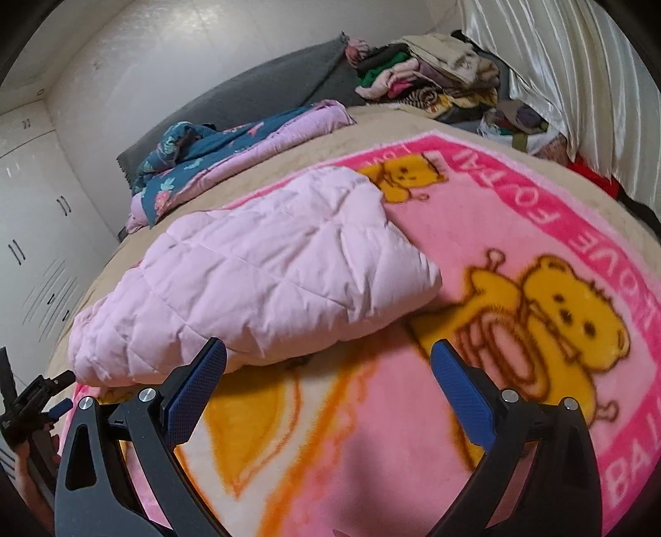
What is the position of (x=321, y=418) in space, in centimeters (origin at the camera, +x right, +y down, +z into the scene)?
(-0.6, 11.7, 17.7)

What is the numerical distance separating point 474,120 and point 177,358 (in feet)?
5.764

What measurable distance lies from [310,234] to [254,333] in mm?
100

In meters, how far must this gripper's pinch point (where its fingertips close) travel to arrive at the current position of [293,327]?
0.058

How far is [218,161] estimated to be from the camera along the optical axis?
108.1 cm

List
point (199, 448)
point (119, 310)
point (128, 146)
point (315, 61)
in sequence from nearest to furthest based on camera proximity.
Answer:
point (199, 448), point (119, 310), point (315, 61), point (128, 146)

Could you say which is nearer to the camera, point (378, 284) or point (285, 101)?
point (378, 284)

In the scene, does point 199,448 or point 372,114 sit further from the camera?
point 372,114

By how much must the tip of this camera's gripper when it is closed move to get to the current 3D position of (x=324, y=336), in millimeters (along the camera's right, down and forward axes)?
(-4, 12, 57)

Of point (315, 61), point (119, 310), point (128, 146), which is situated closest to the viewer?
point (119, 310)

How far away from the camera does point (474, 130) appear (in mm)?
1182

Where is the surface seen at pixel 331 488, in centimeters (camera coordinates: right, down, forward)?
(0.2, 15.2, 12.9)

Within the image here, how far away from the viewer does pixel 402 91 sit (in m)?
1.166

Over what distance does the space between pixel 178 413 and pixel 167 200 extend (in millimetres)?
1357

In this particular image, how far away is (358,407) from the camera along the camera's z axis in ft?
0.573

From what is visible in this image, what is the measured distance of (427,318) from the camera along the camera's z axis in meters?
0.213

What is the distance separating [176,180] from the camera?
1.082 metres

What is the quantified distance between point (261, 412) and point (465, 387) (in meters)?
0.185

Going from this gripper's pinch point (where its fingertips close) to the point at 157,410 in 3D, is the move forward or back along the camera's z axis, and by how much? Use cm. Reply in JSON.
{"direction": "back", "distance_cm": 6.9}

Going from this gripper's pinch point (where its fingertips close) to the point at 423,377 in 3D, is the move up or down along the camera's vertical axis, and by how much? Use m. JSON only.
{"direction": "down", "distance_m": 0.046}

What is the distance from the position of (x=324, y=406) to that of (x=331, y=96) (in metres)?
1.950

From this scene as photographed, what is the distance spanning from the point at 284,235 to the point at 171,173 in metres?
1.320

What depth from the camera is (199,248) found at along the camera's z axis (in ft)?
0.849

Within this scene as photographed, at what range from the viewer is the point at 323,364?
0.715 ft

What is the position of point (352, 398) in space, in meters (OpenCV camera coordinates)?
(0.019, 0.101, 0.183)

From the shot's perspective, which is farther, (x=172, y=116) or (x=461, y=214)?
(x=172, y=116)

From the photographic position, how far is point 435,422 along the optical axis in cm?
14.3
